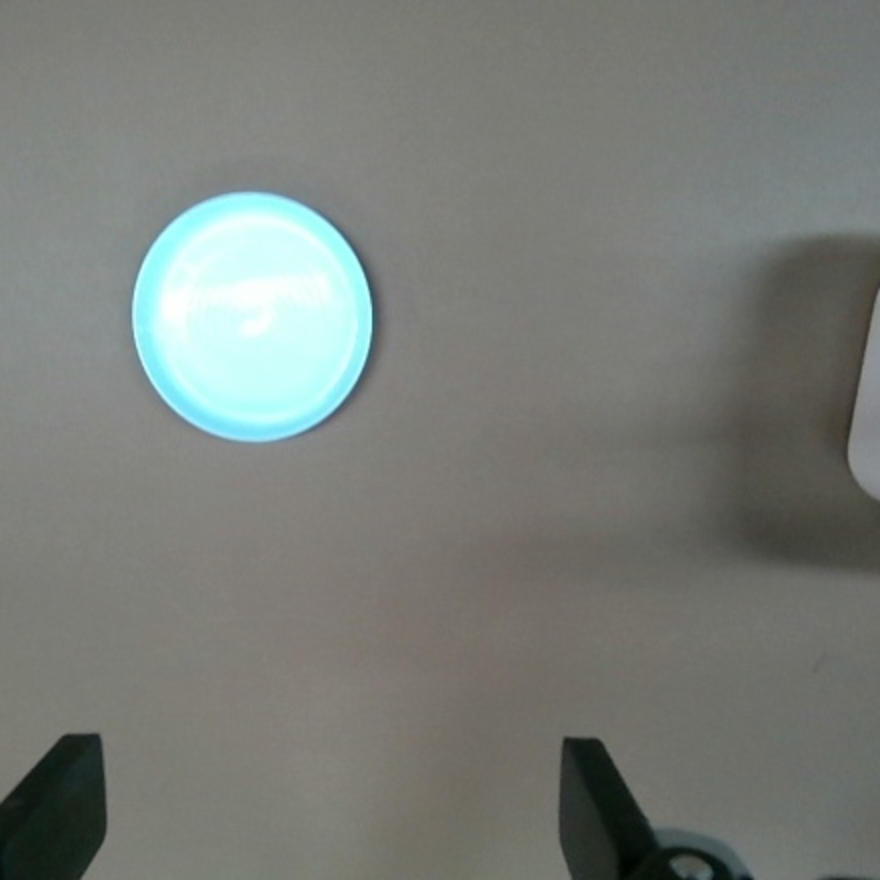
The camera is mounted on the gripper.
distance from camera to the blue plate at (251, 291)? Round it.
Roughly 59 centimetres.
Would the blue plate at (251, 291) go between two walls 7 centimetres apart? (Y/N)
N.
